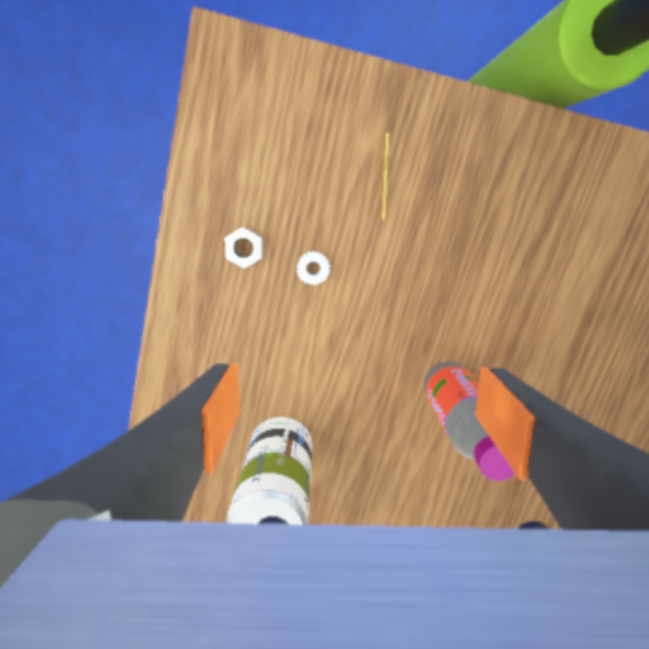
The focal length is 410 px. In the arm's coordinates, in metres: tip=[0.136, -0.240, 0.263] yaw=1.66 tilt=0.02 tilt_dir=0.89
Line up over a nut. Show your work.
Nut: pixel (236, 254)
Where the gripper would land: (336, 264)
Error right in the image ≈ -0.095 m
Error up in the image ≈ 0.011 m
Image right, in the arm's axes = (cos(yaw), sin(yaw)) = (cos(1.66), sin(1.66)) = (-0.089, 0.996)
Image up, in the arm's axes = (-sin(yaw), cos(yaw)) = (-0.996, -0.089)
Move = error right * image right + error up * image up = -0.095 * (-0.089, 0.996) + 0.011 * (-0.996, -0.089) = (-0.003, -0.096) m
Goal = tip + move = (0.136, -0.240) + (-0.003, -0.096) = (0.133, -0.336) m
Length of the move = sqrt((-0.003)^2 + (-0.096)^2) = 0.096 m
Lined up to begin with (within 0.02 m)? 0.096 >= 0.02, so no
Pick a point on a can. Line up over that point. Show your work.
Can: pixel (275, 473)
Where the gripper would land: (336, 264)
Error right in the image ≈ -0.052 m
Error up in the image ≈ -0.164 m
Image right, in the arm's axes = (cos(yaw), sin(yaw)) = (cos(1.66), sin(1.66)) = (-0.089, 0.996)
Image up, in the arm's axes = (-sin(yaw), cos(yaw)) = (-0.996, -0.089)
Move = error right * image right + error up * image up = -0.052 * (-0.089, 0.996) + (-0.164) * (-0.996, -0.089) = (0.168, -0.037) m
Goal = tip + move = (0.136, -0.240) + (0.168, -0.037) = (0.304, -0.277) m
Length of the move = sqrt(0.168^2 + (-0.037)^2) = 0.172 m
Lined up to begin with (within 0.02 m)? 0.172 >= 0.02, so no
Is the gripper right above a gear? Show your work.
Gear: pixel (312, 277)
Where the gripper would land: (336, 264)
Error right in the image ≈ -0.024 m
Error up in the image ≈ -0.011 m
Image right, in the arm's axes = (cos(yaw), sin(yaw)) = (cos(1.66), sin(1.66)) = (-0.089, 0.996)
Image up, in the arm's axes = (-sin(yaw), cos(yaw)) = (-0.996, -0.089)
Move = error right * image right + error up * image up = -0.024 * (-0.089, 0.996) + (-0.011) * (-0.996, -0.089) = (0.013, -0.023) m
Goal = tip + move = (0.136, -0.240) + (0.013, -0.023) = (0.149, -0.263) m
Length of the move = sqrt(0.013^2 + (-0.023)^2) = 0.026 m
Lined up (within 0.02 m)? 0.026 >= 0.02, so no
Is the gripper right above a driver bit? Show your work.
Driver bit: pixel (384, 177)
Where the gripper would land: (336, 264)
Error right in the image ≈ 0.043 m
Error up in the image ≈ 0.083 m
Image right, in the arm's axes = (cos(yaw), sin(yaw)) = (cos(1.66), sin(1.66)) = (-0.089, 0.996)
Image up, in the arm's axes = (-sin(yaw), cos(yaw)) = (-0.996, -0.089)
Move = error right * image right + error up * image up = 0.043 * (-0.089, 0.996) + 0.083 * (-0.996, -0.089) = (-0.086, 0.035) m
Goal = tip + move = (0.136, -0.240) + (-0.086, 0.035) = (0.050, -0.205) m
Length of the move = sqrt((-0.086)^2 + 0.035^2) = 0.093 m
Lined up (within 0.02 m)? 0.093 >= 0.02, so no
